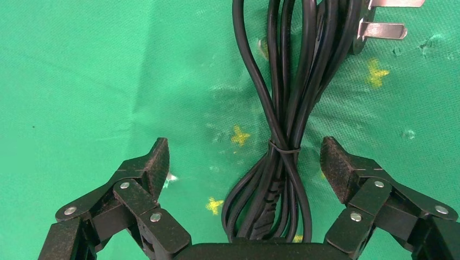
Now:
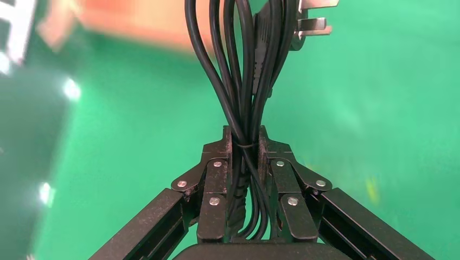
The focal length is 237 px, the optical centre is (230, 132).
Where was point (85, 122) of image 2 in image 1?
out of view
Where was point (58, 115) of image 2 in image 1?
out of view
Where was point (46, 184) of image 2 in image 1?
out of view
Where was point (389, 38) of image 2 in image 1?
out of view
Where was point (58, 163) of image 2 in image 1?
out of view
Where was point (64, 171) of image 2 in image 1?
out of view
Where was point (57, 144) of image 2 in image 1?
out of view
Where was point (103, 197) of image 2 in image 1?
out of view
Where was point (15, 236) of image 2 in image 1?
out of view
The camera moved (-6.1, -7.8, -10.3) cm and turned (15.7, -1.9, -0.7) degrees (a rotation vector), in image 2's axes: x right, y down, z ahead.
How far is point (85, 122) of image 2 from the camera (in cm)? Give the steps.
In image 1: out of view, so can't triangulate
Depth by eye ≈ 36.3 cm
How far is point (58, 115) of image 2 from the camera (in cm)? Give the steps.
In image 1: out of view, so can't triangulate
Depth by eye ≈ 38.0 cm
